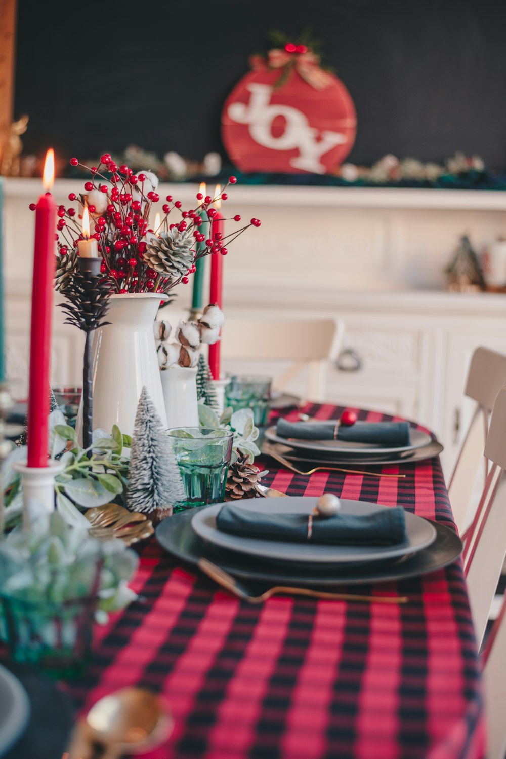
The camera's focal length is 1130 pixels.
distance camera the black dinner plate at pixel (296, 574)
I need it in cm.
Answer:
Around 107.8 cm
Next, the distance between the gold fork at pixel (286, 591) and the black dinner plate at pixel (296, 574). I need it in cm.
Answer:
Around 2.8 cm
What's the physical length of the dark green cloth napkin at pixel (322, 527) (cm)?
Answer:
Around 18.9 cm
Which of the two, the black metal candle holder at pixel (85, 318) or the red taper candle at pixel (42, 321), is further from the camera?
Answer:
The black metal candle holder
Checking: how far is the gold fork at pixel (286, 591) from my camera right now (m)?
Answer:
Around 1.055 m
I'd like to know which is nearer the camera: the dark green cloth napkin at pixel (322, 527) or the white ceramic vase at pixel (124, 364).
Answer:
The dark green cloth napkin
